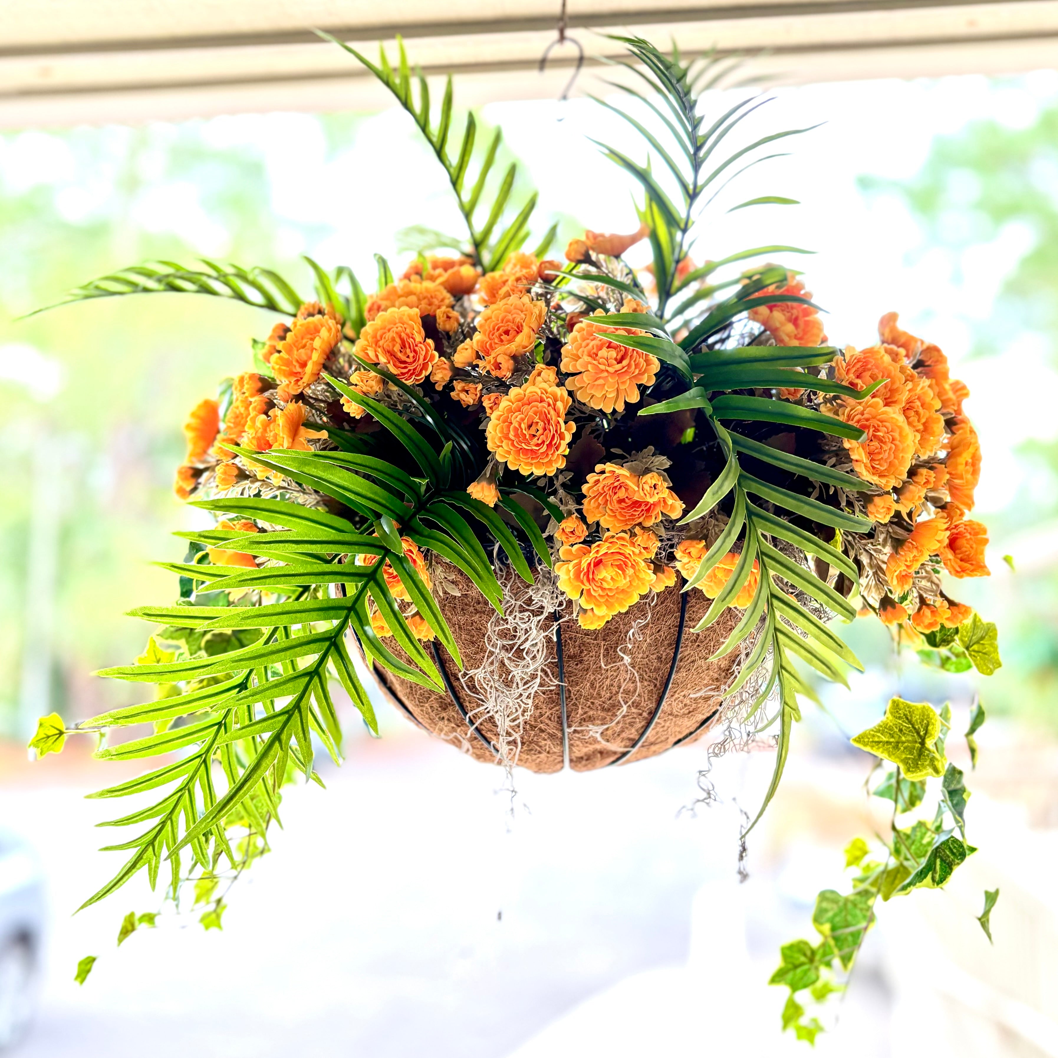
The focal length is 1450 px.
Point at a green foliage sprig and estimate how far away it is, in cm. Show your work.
Pixel: (901, 854)
Opposite edges: (797, 1035), (975, 705)
Span in the image = sqrt((975 - 797)^2 + (1035 - 705)^2) = 375 px
Actual span: about 29.5 cm
Distance = focal length * actual span / span in the image = 1450 * 29.5 / 375 = 114.1 cm
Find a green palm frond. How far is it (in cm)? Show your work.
Pixel: (462, 161)
Opposite edges: (323, 32), (539, 252)
Span in the image = sqrt((539 - 323)^2 + (252 - 32)^2) = 308 px
Actual span: about 25.6 cm
Distance = focal length * actual span / span in the image = 1450 * 25.6 / 308 = 120.5 cm
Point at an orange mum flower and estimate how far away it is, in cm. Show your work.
Pixel: (605, 366)
Opposite edges: (570, 334), (638, 395)
Span in the image = sqrt((638 - 570)^2 + (395 - 334)^2) = 91 px
Actual span: about 5.9 cm
Distance = focal length * actual span / span in the image = 1450 * 5.9 / 91 = 94.0 cm
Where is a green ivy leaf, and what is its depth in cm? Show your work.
Pixel: (907, 738)
Opposite edges: (879, 722), (945, 762)
Span in the image = sqrt((945 - 879)^2 + (762 - 722)^2) = 77 px
Actual span: about 5.5 cm
Distance = focal length * actual span / span in the image = 1450 * 5.5 / 77 = 103.6 cm
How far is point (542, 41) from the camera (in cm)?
135.5
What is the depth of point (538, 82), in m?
1.411
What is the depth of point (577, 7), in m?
1.316
